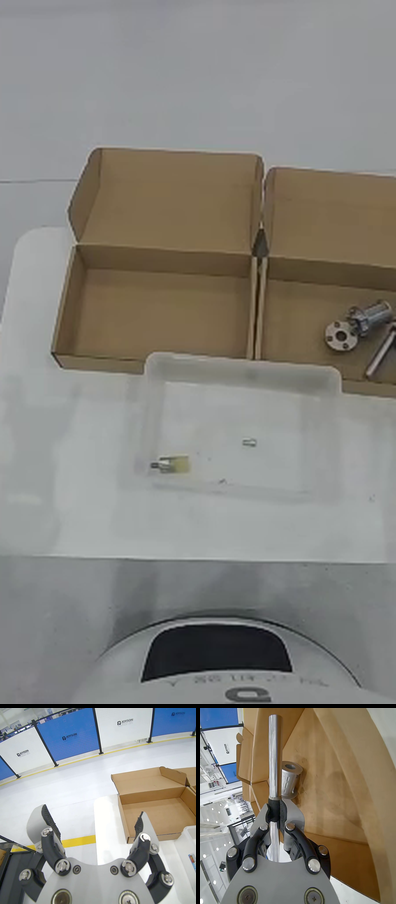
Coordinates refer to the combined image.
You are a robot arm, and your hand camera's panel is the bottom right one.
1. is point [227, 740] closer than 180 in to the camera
yes
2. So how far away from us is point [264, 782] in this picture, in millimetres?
about 340 mm
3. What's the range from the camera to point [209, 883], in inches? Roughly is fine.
about 120 in
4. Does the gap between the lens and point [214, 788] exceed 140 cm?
yes
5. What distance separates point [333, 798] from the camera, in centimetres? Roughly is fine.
about 15 cm
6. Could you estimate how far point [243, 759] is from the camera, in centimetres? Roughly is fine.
about 31 cm
